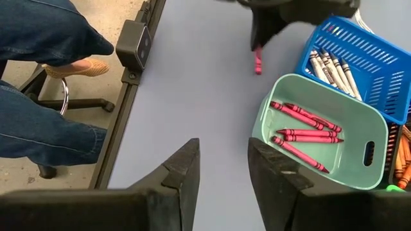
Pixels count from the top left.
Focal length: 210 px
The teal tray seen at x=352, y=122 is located 267 millimeters from the end effector's fingertips.
